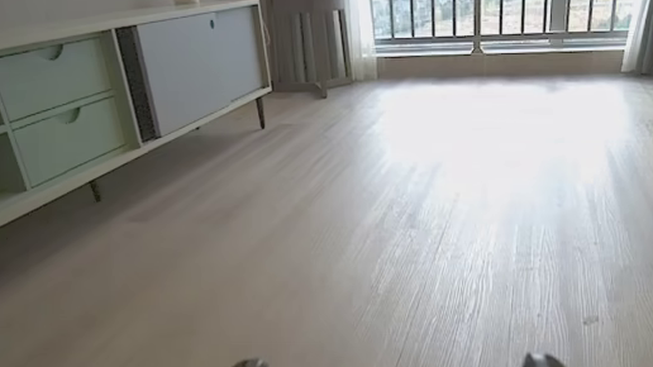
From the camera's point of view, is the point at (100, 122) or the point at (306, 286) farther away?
The point at (100, 122).
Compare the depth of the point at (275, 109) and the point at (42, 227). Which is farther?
The point at (275, 109) is the farther one.
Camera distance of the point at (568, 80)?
313 centimetres.
